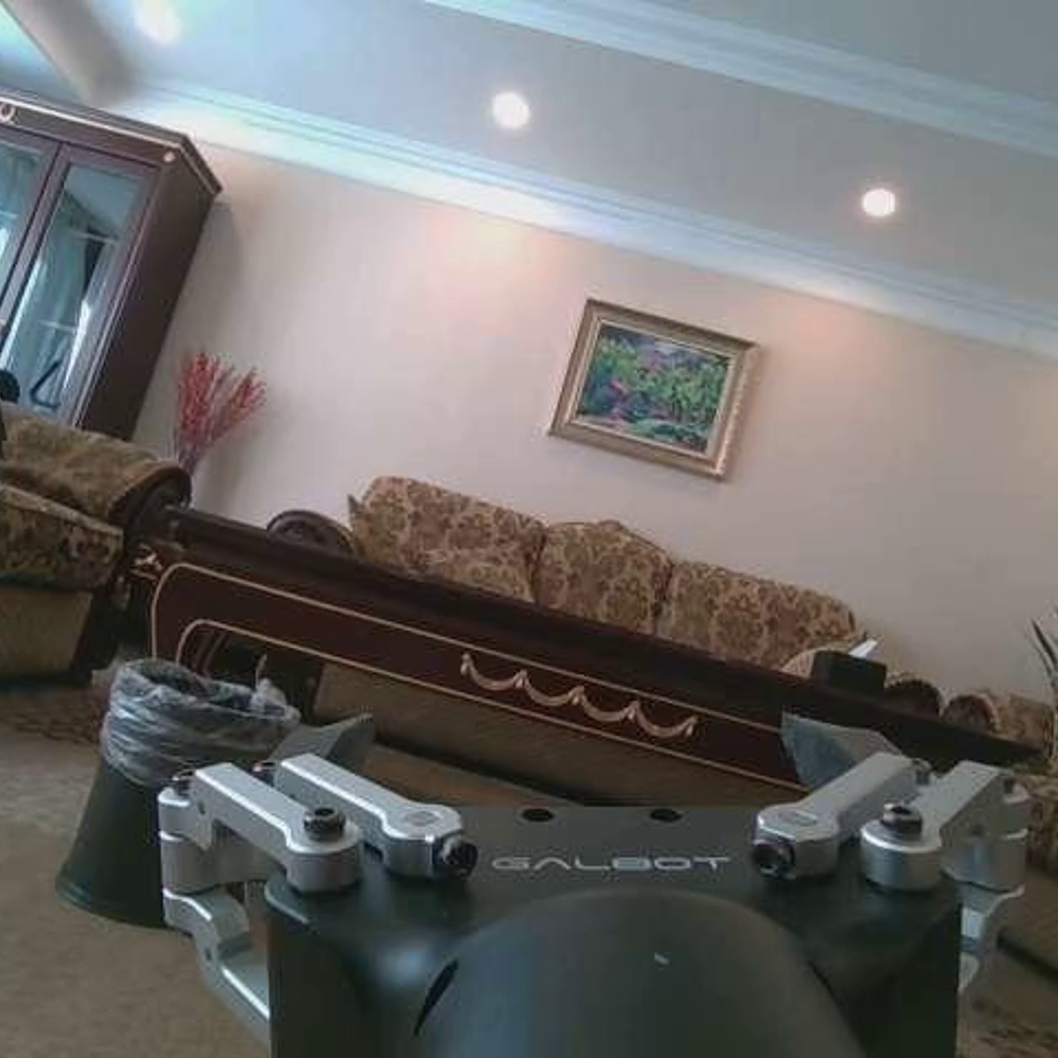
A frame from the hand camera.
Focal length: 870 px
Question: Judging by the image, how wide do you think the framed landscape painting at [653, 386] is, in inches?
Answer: It's about 30.2 in across.

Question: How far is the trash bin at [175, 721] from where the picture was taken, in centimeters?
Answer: Looks like 101.4 cm.

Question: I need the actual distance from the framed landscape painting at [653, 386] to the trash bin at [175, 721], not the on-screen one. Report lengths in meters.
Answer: Estimated: 3.080 m.

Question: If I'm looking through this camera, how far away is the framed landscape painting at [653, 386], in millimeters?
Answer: Depth: 3813 mm.

